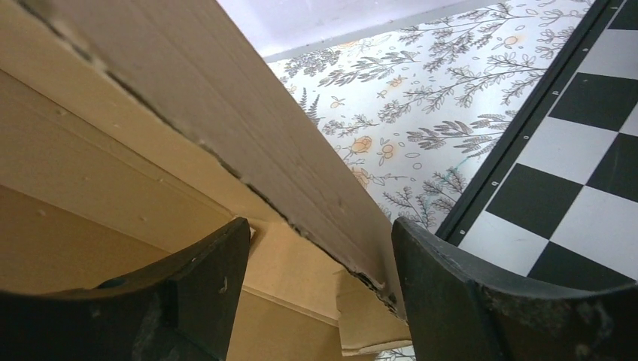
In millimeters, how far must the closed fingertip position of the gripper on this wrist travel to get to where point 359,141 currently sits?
155

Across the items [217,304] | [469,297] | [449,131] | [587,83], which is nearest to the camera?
[469,297]

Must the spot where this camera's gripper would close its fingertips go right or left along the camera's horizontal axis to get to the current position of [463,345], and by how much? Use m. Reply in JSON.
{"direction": "right", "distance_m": 0.033}

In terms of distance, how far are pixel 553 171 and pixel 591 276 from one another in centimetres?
5.8

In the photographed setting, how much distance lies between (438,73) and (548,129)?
4.49 inches

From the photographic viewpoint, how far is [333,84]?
345mm

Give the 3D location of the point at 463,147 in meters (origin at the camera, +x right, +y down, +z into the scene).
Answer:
(0.103, -0.027, 0.237)

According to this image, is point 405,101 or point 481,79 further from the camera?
point 405,101

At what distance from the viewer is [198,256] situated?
9.5 centimetres

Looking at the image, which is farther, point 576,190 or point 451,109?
point 451,109

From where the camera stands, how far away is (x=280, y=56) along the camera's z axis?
42.7 cm

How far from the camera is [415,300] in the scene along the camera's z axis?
0.112 meters

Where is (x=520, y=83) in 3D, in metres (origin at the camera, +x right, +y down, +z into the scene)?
(0.146, -0.074, 0.237)

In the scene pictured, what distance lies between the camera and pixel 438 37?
30.0 cm

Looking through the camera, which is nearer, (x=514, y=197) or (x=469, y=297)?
(x=469, y=297)

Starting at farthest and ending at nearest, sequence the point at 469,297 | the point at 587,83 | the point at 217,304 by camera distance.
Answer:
the point at 587,83, the point at 217,304, the point at 469,297

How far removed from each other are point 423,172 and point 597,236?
4.35 inches

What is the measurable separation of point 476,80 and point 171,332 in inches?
10.62

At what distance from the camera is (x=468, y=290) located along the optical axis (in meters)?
0.071

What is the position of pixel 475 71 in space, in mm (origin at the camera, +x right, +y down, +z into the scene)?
(124, -92, 263)

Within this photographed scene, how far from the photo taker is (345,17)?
1.219 feet

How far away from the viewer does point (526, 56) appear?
24.5cm

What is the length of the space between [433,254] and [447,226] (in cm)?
10.7

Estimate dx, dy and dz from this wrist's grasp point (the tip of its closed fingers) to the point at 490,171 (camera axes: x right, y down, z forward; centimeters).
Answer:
(10.3, -2.6, 4.7)

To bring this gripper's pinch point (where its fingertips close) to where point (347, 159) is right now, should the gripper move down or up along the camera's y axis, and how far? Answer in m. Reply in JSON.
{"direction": "up", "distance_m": 0.040}

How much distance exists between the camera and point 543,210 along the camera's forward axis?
173mm

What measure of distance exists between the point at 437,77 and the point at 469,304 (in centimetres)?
24.9
